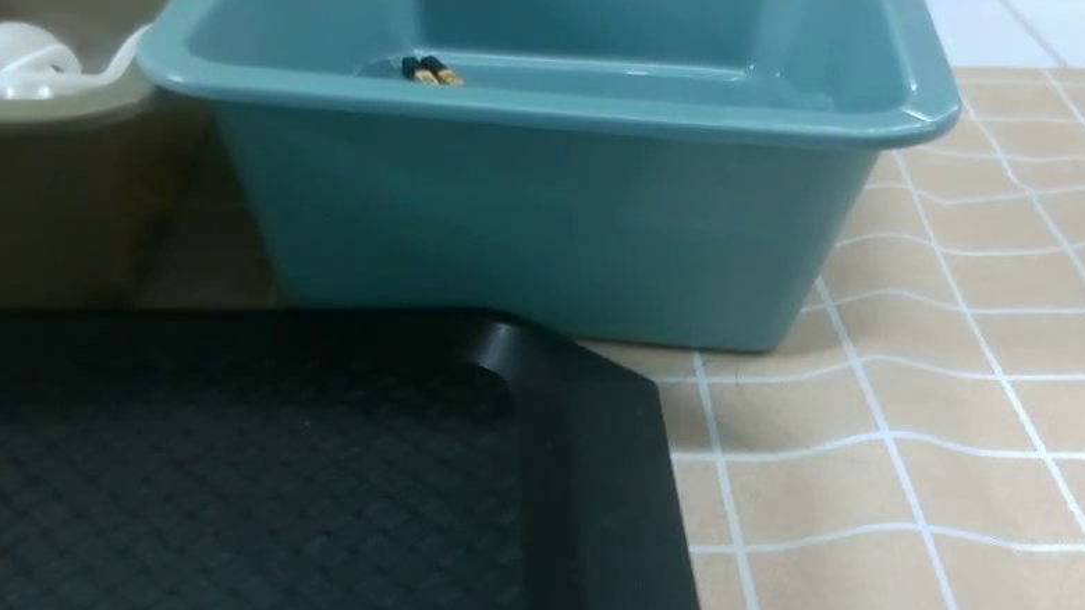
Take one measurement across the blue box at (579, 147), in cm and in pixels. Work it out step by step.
Actual span ≈ 18.8 cm
Edges: (229, 147), (887, 147)
Span in pixels = 887 − 229 = 658 px
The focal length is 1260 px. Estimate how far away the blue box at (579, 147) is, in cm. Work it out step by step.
Depth = focal length × actual span ÷ span in pixels = 1260 × 18.8 ÷ 658 = 36.0 cm
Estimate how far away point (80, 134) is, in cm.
35.8
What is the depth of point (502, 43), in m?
0.602
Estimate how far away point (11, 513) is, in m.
0.352
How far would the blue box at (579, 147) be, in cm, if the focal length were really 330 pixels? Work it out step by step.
Depth = focal length × actual span ÷ span in pixels = 330 × 18.8 ÷ 658 = 9.4 cm
